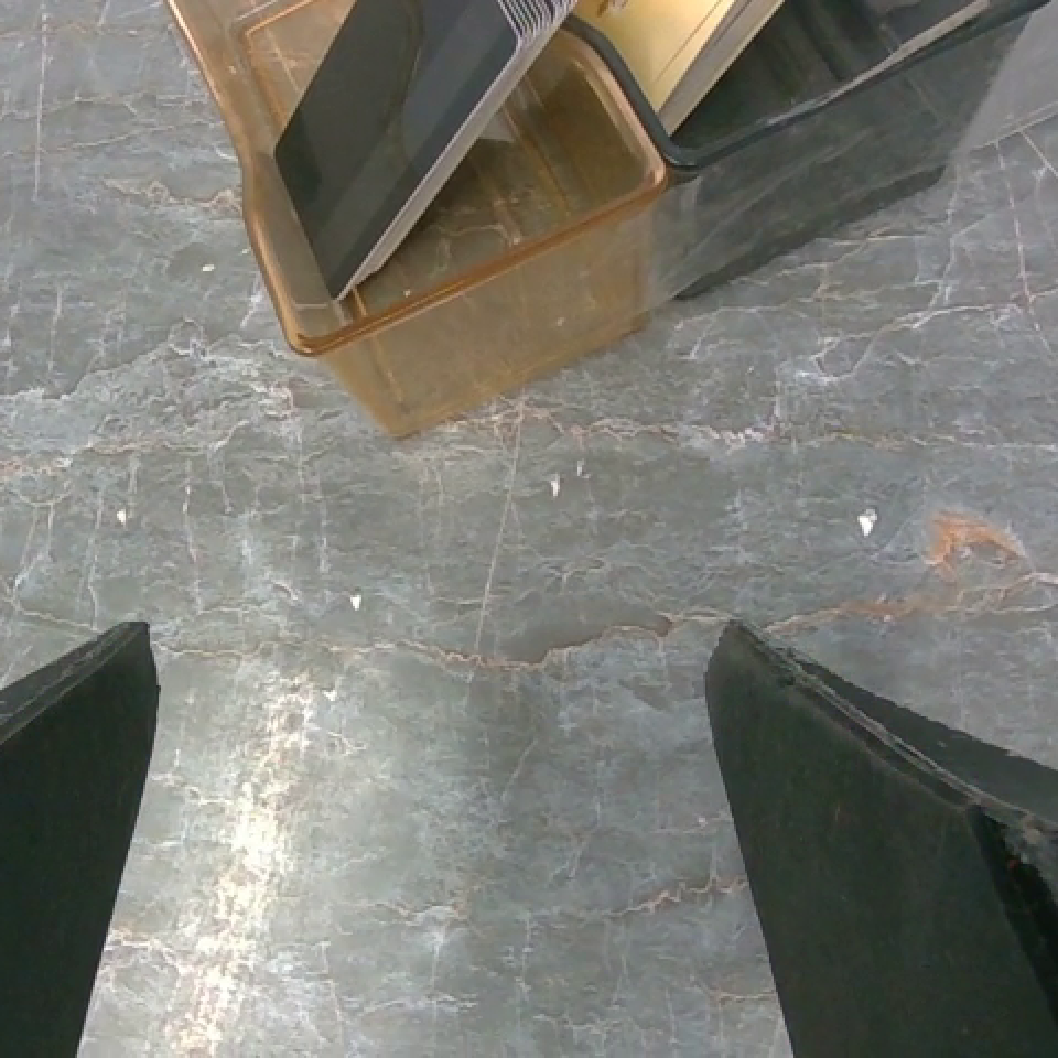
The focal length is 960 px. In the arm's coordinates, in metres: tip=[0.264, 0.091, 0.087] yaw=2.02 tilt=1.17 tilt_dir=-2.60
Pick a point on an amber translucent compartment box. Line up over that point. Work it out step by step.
Amber translucent compartment box: pixel (598, 214)
Where the gripper would land: (505, 693)
Offset right in the picture ~ 0.029 m
Offset up in the picture ~ 0.084 m
Picture right, in the arm's axes = (cos(yaw), sin(yaw)) = (cos(2.02), sin(2.02)) = (-0.434, 0.901)
Picture up, in the arm's axes = (-sin(yaw), cos(yaw)) = (-0.901, -0.434)
Move = offset right * picture right + offset up * picture up = 0.029 * (-0.434, 0.901) + 0.084 * (-0.901, -0.434) = (-0.088, -0.010) m
Goal = tip + move = (0.264, 0.091) + (-0.088, -0.010) = (0.176, 0.081) m
Length of the move = sqrt((-0.088)**2 + (-0.010)**2) = 0.089 m
Lined up to begin with (within 0.02 m)? 0.089 >= 0.02, so no
